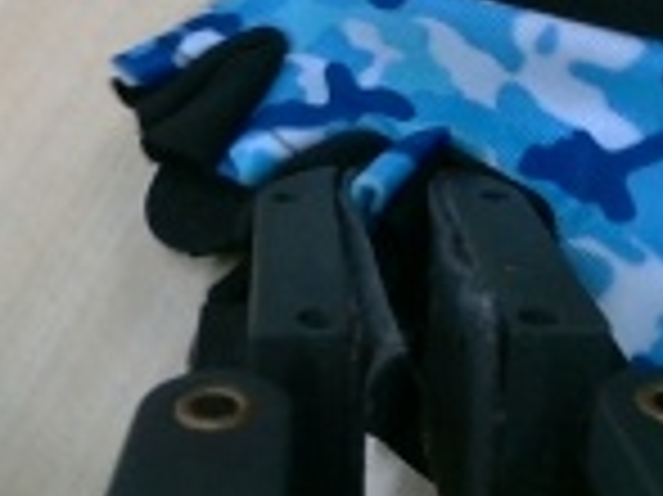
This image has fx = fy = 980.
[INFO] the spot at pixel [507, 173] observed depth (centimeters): 10
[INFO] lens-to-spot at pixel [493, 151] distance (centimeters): 10
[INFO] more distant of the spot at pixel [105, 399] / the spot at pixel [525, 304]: spot at pixel [105, 399]
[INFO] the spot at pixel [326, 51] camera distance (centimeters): 12
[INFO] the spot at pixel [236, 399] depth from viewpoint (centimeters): 7
